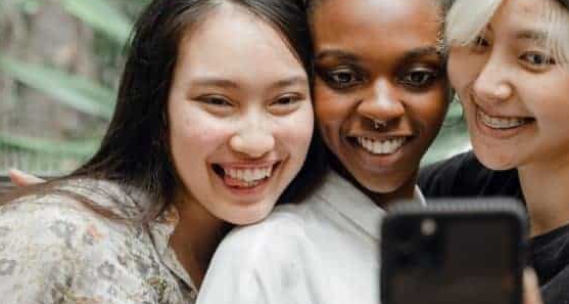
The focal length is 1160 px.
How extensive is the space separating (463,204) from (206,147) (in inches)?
20.9

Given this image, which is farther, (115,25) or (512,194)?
(115,25)

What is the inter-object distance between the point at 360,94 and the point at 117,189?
0.93 feet

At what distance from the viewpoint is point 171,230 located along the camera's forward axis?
48.4 inches

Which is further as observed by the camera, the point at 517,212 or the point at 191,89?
the point at 191,89

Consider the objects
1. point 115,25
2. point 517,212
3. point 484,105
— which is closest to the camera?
point 517,212

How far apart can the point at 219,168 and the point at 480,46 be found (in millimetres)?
296

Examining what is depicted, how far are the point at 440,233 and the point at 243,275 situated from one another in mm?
435

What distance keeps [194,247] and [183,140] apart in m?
0.15

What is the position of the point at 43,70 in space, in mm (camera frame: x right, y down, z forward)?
(-338, -115, 1646)

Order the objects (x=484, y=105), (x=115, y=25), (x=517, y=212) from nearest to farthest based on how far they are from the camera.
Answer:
1. (x=517, y=212)
2. (x=484, y=105)
3. (x=115, y=25)

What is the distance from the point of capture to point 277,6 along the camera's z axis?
1.18 m

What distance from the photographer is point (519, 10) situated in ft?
3.36

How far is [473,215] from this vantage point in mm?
644

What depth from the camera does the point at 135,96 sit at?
1223 mm

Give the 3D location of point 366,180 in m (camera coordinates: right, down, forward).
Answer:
(0.08, 0.03, 1.19)

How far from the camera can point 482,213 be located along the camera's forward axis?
64 centimetres

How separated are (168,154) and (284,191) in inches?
5.1

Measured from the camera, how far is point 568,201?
113cm

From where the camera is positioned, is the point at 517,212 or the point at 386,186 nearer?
the point at 517,212

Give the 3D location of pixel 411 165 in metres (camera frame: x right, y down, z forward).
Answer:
(0.13, 0.01, 1.19)

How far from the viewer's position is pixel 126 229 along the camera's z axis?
1.19 m

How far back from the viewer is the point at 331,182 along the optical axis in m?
1.21
